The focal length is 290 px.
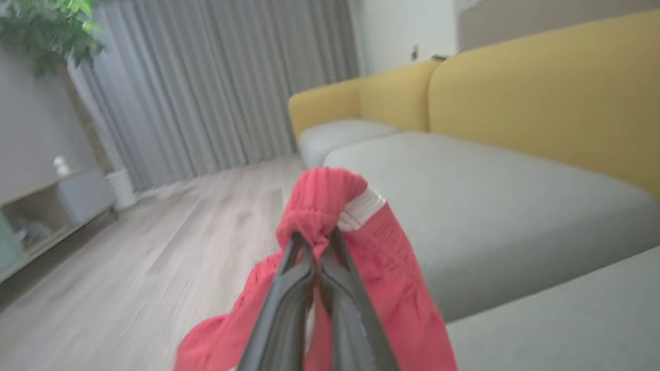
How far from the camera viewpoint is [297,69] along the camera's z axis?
333.0cm

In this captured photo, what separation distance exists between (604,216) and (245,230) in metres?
1.48

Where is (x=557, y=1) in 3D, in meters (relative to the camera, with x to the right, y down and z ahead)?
(0.818, -0.665, 1.065)

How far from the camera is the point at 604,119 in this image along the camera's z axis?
0.69 meters

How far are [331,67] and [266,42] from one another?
77.6cm

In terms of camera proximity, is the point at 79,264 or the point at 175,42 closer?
the point at 79,264

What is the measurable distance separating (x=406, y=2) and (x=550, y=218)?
80.31 inches

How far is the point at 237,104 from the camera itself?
3.30 m

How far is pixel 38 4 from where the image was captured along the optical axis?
200.0 cm

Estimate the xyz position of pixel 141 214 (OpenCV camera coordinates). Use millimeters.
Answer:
(-1656, 248, 2385)

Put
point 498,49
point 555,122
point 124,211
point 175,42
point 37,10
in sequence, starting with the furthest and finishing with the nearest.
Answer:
point 175,42 → point 124,211 → point 37,10 → point 498,49 → point 555,122

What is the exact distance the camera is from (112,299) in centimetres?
117.7

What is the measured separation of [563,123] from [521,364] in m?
0.78

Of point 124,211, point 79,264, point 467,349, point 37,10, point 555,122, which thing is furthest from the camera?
point 124,211

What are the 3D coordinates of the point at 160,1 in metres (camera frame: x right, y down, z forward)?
(-1.754, -1.910, 2.915)

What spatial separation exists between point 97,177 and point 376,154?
2.28m

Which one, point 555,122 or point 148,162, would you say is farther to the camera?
point 148,162

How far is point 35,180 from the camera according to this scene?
6.473 feet

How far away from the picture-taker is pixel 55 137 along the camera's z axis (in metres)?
2.28

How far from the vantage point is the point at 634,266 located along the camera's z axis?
1.193 feet

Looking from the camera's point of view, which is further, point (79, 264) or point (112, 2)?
point (112, 2)

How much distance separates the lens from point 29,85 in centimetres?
215.5

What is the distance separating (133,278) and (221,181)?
1656 mm
